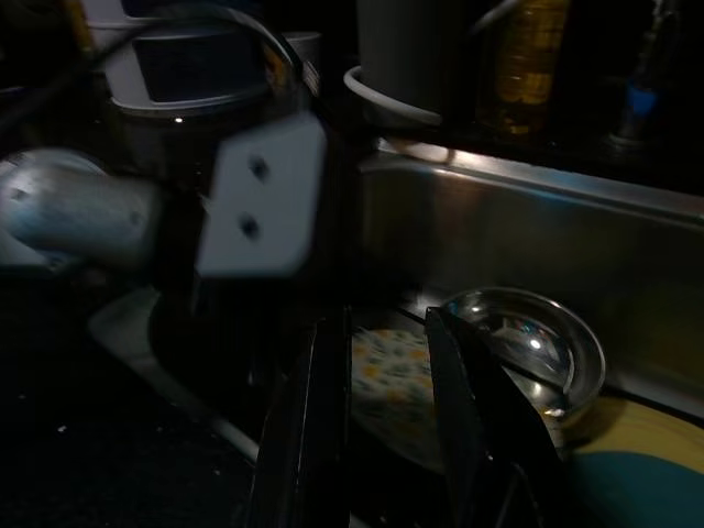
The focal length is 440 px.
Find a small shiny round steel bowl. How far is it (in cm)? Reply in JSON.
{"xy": [551, 354], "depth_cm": 43.7}
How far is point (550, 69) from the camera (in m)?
0.46
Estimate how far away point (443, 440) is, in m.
0.08
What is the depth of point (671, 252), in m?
0.39
